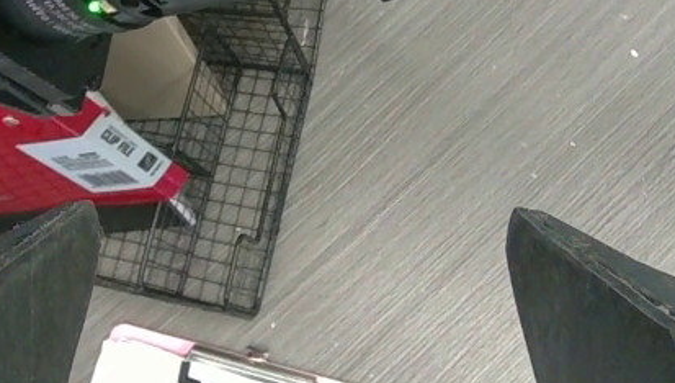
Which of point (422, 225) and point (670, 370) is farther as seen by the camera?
point (422, 225)

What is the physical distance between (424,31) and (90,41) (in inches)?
12.72

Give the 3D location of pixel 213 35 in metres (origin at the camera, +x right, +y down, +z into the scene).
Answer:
(-0.099, -0.124, 0.549)

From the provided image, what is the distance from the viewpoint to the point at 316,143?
519mm

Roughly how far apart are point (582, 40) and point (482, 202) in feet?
0.460

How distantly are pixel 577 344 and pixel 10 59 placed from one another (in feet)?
0.630

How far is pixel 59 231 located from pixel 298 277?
0.373 meters

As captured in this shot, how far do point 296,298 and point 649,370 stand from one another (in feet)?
1.348

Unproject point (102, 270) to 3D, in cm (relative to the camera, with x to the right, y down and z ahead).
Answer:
(-17.4, 5.8, 52.1)

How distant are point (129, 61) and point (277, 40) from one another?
118 millimetres

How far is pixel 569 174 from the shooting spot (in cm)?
48.2

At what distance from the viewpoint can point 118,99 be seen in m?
0.521

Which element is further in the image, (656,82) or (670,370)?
(656,82)

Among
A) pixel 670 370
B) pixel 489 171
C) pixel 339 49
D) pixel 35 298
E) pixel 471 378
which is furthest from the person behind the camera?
pixel 339 49

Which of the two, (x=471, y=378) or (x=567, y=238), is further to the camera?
(x=471, y=378)

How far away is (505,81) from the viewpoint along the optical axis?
0.507 meters

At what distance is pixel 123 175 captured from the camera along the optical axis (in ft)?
1.323

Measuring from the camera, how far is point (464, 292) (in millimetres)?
474

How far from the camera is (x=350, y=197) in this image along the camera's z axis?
1.653 ft

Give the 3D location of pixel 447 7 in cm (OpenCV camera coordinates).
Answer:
(8.3, -14.0, 53.0)

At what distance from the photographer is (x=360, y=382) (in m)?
0.471

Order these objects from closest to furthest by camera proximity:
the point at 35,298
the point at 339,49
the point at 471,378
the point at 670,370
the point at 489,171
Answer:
the point at 670,370
the point at 35,298
the point at 471,378
the point at 489,171
the point at 339,49

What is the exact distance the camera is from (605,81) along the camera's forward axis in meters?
0.495
